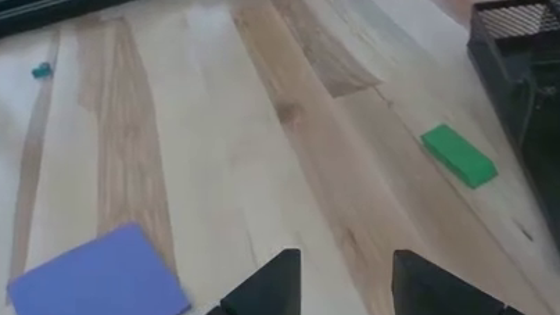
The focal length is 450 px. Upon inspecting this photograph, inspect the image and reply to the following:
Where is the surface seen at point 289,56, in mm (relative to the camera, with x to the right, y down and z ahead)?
(9, -86, 392)

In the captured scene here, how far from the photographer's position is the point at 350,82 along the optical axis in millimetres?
349

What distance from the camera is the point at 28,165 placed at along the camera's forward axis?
13.66 inches

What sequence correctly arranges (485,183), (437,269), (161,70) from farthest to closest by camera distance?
(161,70)
(485,183)
(437,269)

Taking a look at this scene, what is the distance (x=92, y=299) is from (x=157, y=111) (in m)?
0.168

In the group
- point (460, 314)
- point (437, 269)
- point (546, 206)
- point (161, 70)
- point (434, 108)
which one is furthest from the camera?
point (161, 70)

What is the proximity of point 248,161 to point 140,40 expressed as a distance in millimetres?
230

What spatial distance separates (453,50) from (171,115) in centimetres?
22.8

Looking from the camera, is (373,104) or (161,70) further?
(161,70)

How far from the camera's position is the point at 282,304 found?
7.5 cm

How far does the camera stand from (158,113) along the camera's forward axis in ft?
1.202

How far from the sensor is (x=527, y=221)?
0.754ft

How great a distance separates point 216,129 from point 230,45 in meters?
0.120

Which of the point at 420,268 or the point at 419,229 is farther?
the point at 419,229

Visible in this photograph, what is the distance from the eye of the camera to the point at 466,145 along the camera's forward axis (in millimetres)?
270

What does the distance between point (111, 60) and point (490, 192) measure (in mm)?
359

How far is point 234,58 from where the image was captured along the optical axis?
15.91 inches

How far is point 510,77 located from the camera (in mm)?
261

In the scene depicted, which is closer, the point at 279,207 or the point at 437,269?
the point at 437,269

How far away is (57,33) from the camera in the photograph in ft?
1.684

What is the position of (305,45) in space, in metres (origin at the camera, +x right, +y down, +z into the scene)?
(0.023, -0.097, 0.400)

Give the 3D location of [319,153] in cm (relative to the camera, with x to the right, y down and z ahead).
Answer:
(2.7, -0.2, 29.8)

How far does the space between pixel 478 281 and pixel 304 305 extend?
8.6 centimetres
